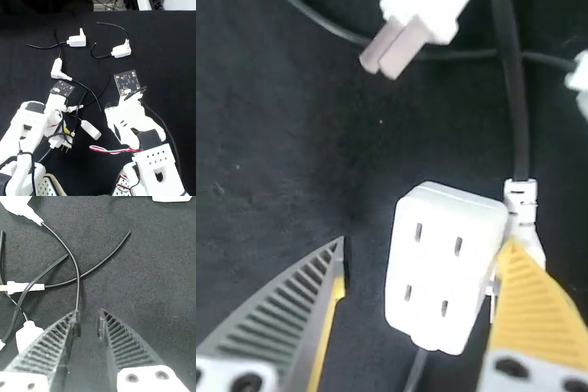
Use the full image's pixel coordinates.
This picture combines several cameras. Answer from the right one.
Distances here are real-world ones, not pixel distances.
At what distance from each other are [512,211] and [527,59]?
46 millimetres

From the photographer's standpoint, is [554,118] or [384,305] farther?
[384,305]

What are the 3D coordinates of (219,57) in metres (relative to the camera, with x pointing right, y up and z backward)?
(-0.052, 0.042, -0.109)

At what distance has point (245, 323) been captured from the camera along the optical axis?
86 millimetres

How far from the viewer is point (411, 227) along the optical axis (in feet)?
0.367

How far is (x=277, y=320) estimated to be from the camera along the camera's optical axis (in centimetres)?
8.9

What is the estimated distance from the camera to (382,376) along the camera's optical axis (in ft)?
0.515

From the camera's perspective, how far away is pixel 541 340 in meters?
0.084

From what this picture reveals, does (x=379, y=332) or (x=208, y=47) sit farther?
(x=379, y=332)

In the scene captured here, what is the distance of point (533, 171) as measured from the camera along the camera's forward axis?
0.125 metres

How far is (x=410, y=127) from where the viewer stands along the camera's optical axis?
118 mm

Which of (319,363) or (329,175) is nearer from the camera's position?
(319,363)

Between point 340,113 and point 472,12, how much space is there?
48 millimetres

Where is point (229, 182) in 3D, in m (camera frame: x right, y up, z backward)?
(-0.055, 0.005, -0.123)

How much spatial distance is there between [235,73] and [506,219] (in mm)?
92

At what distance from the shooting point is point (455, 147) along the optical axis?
0.121 metres

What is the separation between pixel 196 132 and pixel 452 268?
0.300ft

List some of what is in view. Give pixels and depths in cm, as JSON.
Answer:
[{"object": "outlet block", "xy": [446, 264], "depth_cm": 11.2}]
